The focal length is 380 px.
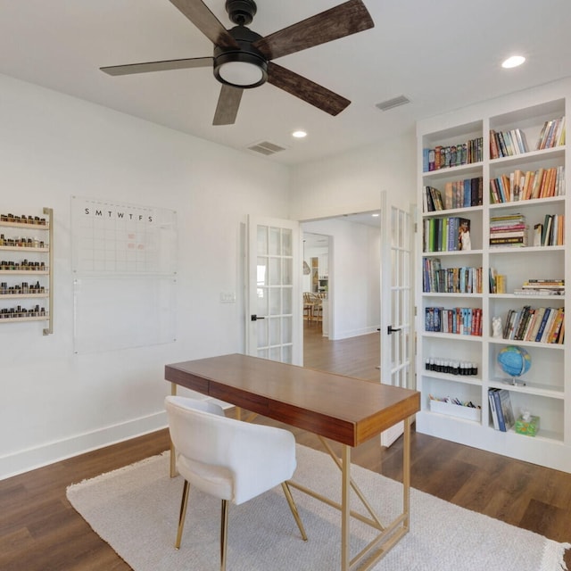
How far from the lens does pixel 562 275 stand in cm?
286

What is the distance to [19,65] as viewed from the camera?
8.10 ft

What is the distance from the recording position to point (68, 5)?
1.91 m

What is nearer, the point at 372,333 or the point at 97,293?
the point at 97,293

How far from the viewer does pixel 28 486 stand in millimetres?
2496

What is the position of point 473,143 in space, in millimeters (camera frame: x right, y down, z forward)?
(1513, -1147, 3102)

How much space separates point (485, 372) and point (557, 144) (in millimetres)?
1749

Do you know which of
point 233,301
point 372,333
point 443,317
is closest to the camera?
point 443,317

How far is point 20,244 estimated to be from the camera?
258 centimetres

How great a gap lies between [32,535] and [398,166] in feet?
12.6

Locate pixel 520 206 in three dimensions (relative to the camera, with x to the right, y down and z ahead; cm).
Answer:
(183, -61, 299)

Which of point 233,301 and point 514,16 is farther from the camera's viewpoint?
point 233,301

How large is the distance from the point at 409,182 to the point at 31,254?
318cm

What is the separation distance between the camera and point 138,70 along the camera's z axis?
6.29 ft

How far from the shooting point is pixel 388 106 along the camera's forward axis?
305cm

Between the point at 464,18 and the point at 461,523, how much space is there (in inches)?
106

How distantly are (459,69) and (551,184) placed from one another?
1051 millimetres

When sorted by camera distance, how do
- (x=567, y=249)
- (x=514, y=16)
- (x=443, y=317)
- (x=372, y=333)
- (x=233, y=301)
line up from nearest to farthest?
(x=514, y=16), (x=567, y=249), (x=443, y=317), (x=233, y=301), (x=372, y=333)

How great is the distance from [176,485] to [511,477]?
2.22 meters

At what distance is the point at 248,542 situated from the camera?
1949mm

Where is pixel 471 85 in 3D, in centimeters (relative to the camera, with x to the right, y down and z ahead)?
(132, -142, 274)

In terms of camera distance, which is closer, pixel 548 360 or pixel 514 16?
pixel 514 16

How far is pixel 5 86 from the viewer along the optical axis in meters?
2.60
